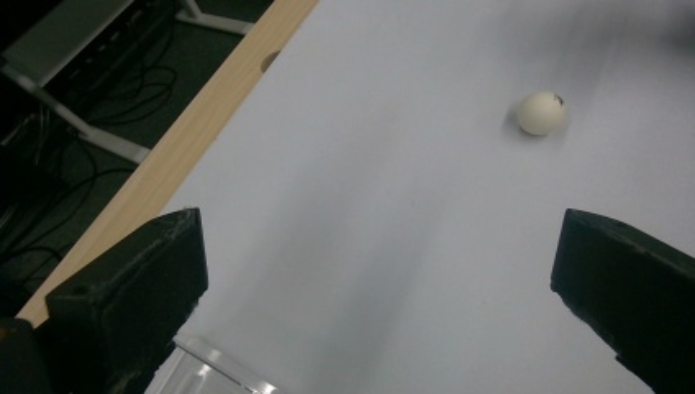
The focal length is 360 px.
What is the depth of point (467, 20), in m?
0.439
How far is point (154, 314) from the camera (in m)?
0.065
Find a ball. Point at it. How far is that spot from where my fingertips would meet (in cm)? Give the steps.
Where the fingertips would meet: at (377, 220), depth ≈ 11.4 cm
Ball: at (541, 114), depth ≈ 31.8 cm
Forward = object depth - fingertip depth = 31.8 - 11.4 = 20.4 cm
Right of the fingertips ≈ 16.5 cm
Down from the fingertips ≈ -8.2 cm
Distance = √(forward² + right² + down²) = √(20.4² + 16.5² + (-8.2)²) = 27.5 cm
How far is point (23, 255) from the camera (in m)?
1.314
